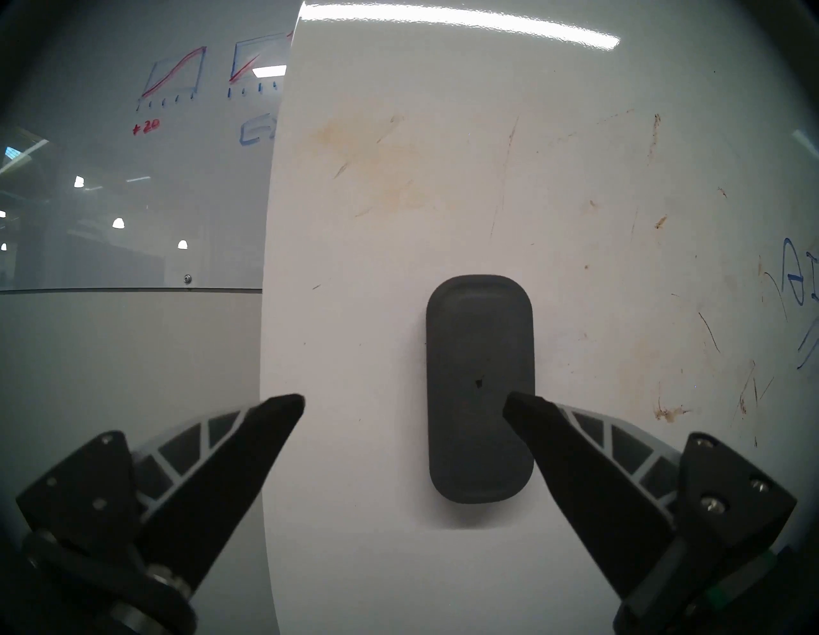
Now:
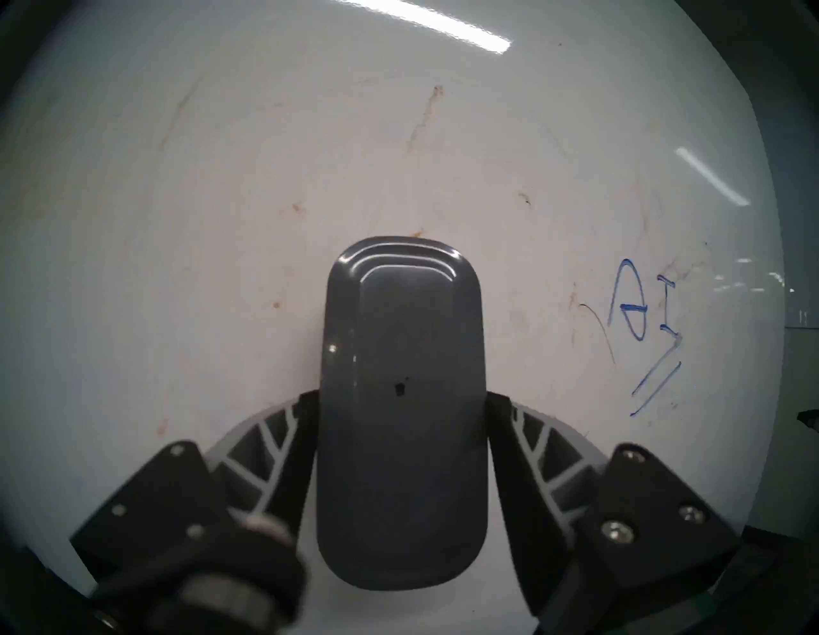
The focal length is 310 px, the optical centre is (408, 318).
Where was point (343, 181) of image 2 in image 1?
[614, 185]
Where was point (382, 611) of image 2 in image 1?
hidden
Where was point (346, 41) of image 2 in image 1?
[595, 86]
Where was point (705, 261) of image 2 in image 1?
out of view
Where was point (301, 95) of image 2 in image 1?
[579, 127]
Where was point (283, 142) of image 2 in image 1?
[575, 160]
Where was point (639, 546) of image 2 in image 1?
on the gripper
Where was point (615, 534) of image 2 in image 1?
on the gripper
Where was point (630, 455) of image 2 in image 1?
on the gripper
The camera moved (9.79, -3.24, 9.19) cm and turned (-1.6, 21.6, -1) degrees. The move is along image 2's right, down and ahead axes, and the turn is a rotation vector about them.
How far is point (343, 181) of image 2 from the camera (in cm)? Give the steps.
Match in image 1: (614, 185)
Lens distortion: too large to triangulate
Depth by eye ≈ 15.1 cm
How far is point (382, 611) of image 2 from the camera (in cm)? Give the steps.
Match in image 1: hidden, so can't triangulate
Depth by eye ≈ 16.0 cm
